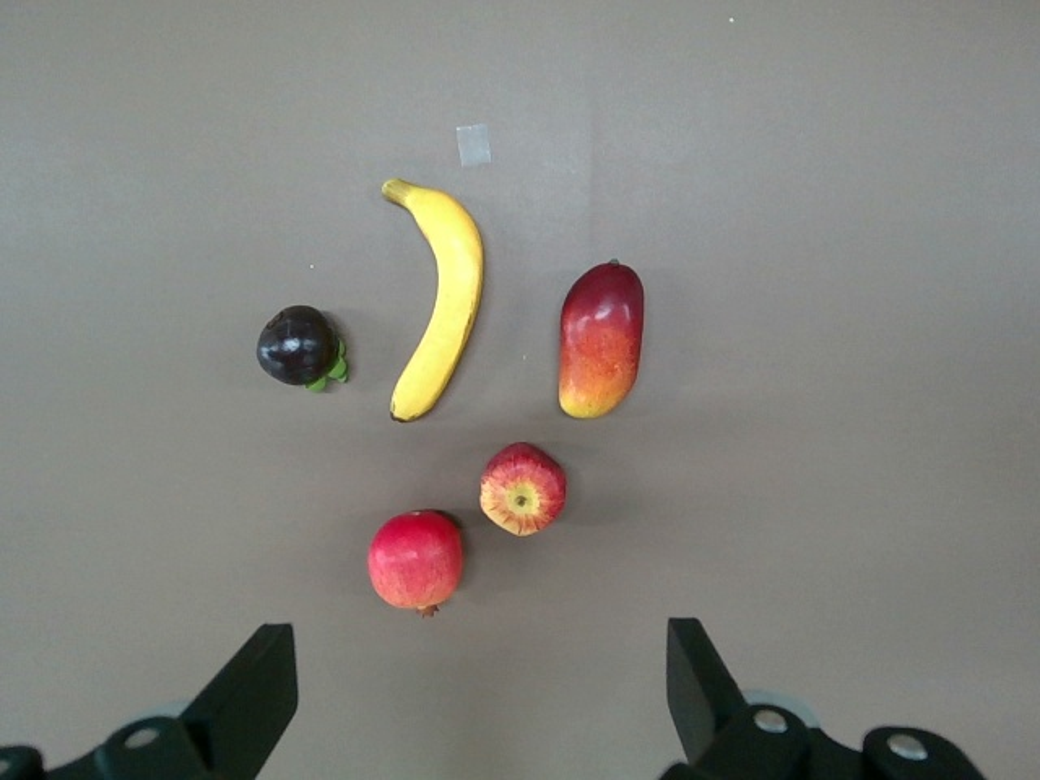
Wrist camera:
Q: How far is the pomegranate from me, looking through this camera in centimetres?
A: 49.2 centimetres
Q: What distance is the apple from the camera at in centimetres?
A: 48.3 centimetres
Q: Check whether the apple measures more than 4.2 centimetres from side to side.
A: Yes
Q: Calculate the distance from the apple at pixel x=520, y=488 to the pomegranate at pixel x=418, y=559. (in centimetres)
A: 9.9 centimetres
